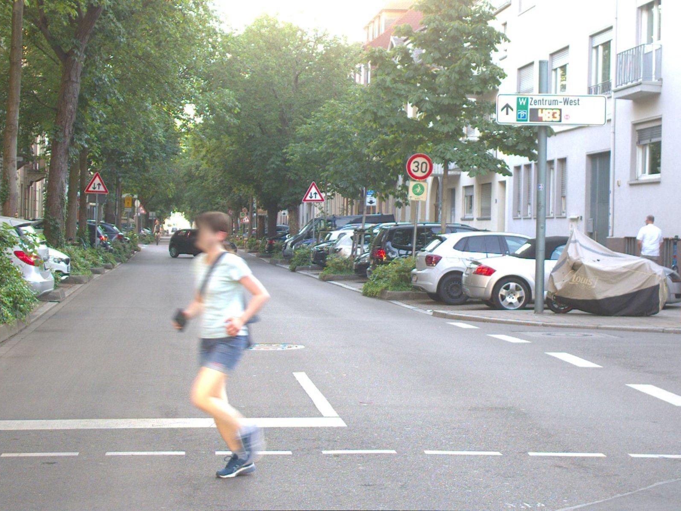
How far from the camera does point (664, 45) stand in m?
35.2

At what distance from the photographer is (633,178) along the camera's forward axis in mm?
36766

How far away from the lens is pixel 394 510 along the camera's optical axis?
7632 millimetres

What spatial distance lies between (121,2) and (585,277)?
1234 cm

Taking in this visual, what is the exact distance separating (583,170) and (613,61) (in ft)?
12.1

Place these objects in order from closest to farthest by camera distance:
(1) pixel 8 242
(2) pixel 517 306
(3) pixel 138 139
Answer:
(1) pixel 8 242 < (2) pixel 517 306 < (3) pixel 138 139

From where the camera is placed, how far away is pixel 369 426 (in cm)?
1059

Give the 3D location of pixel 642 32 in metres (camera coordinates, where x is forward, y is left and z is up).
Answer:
(36.30, -7.51, 5.52)

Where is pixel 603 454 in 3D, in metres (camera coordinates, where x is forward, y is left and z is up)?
(9.68, -1.74, -1.31)

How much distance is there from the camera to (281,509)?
770 cm

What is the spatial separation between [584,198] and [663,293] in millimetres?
18406

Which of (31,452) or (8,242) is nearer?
(31,452)

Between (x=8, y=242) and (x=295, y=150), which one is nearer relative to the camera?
(x=8, y=242)

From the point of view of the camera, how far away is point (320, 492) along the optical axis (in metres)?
8.17

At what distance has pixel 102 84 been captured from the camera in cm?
3680

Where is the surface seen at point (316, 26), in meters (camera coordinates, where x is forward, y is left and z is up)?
(65.84, 1.10, 10.28)

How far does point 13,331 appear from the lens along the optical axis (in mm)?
17668

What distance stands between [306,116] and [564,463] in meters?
56.8

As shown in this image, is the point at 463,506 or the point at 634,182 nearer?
the point at 463,506

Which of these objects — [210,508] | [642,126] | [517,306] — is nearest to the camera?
[210,508]

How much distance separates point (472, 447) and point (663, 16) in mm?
27657

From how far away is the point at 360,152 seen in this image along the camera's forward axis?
44.5 meters

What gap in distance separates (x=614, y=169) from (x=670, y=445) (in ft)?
98.0
